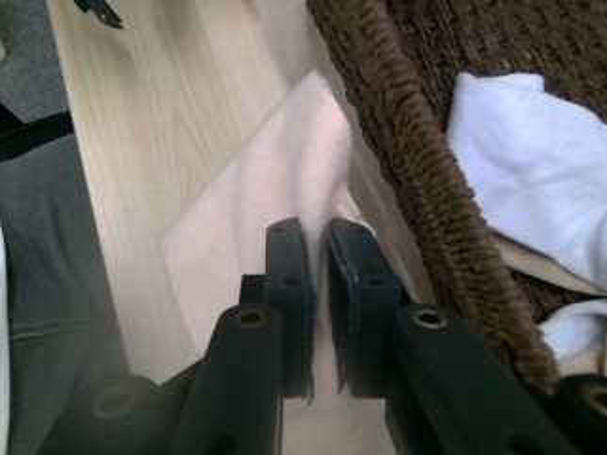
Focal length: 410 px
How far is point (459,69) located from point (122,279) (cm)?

Looks like 23.9 centimeters.

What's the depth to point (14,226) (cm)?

Point (14,226) sits about 33.6 centimeters away.

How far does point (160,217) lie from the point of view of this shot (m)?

Somewhere near 0.254 meters.

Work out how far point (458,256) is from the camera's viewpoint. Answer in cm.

Maybe 13.8 centimeters.

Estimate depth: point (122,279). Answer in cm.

It's roughly 24.9 centimeters from the lens.

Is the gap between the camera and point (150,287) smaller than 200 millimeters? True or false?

False.

